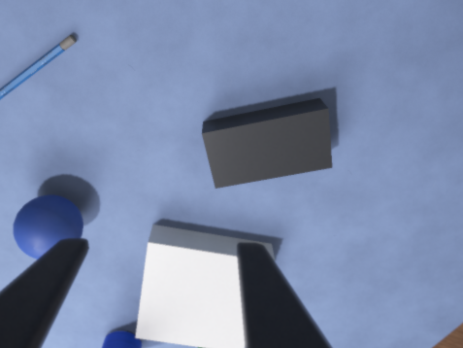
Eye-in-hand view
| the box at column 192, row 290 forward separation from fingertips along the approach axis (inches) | 10 |
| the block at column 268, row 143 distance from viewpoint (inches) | 13 |
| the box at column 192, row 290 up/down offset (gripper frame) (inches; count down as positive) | 10 |
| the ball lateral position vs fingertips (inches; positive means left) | 6 |
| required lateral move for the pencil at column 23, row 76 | left |
